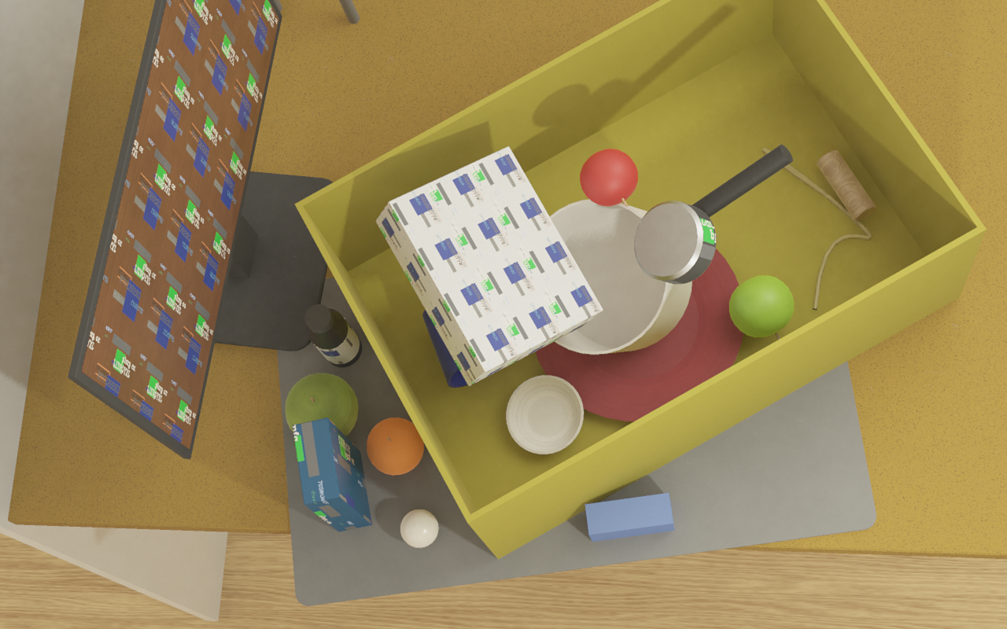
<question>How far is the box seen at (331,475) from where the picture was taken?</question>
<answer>1.76 meters</answer>
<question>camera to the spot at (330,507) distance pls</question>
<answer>1.79 meters</answer>
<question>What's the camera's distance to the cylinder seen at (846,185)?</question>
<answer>1.91 meters</answer>
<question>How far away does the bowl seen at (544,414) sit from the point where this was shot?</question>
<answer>1.90 meters</answer>
